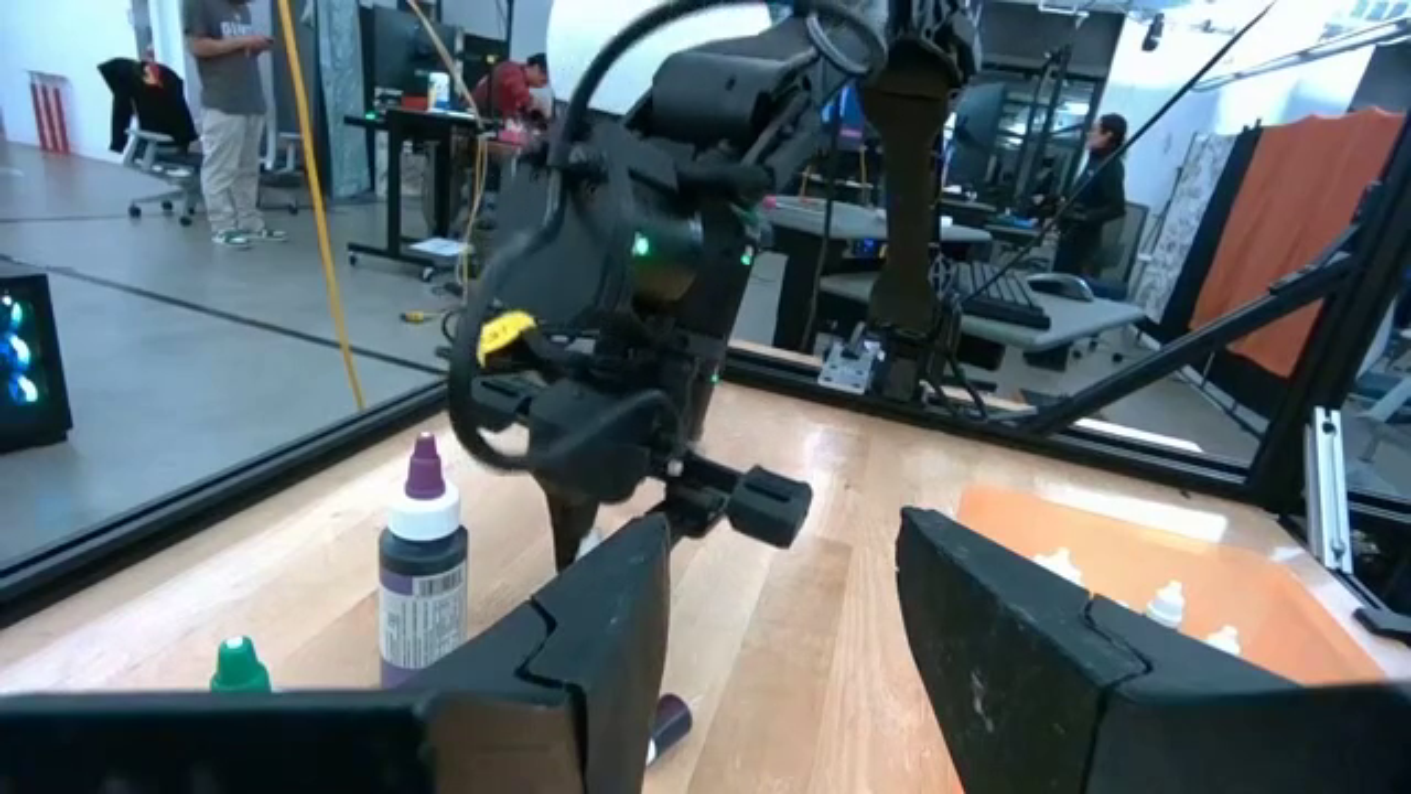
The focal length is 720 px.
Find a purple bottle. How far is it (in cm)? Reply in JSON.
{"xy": [419, 576], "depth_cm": 27.8}
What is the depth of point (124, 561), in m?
0.359
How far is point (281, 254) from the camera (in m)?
4.566
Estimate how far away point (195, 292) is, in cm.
359.4
